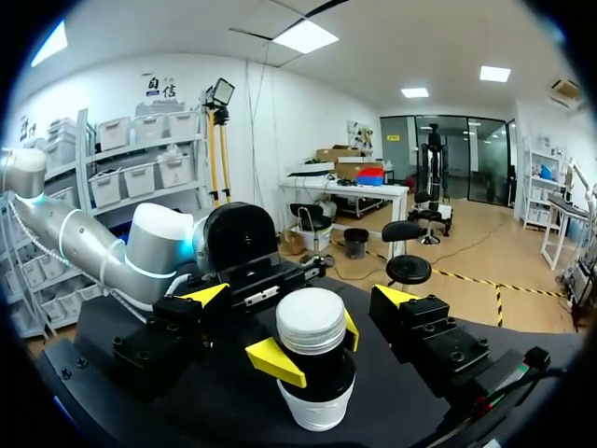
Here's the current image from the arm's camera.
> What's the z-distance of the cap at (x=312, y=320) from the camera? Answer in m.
0.10 meters
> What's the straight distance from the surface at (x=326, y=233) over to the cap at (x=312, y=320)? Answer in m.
2.14 meters
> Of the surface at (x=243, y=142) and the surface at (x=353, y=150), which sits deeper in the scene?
the surface at (x=353, y=150)
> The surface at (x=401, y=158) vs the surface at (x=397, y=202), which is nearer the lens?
the surface at (x=397, y=202)
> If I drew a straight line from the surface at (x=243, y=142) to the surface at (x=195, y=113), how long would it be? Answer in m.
0.92 meters
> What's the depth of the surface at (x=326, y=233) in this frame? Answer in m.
2.22 meters
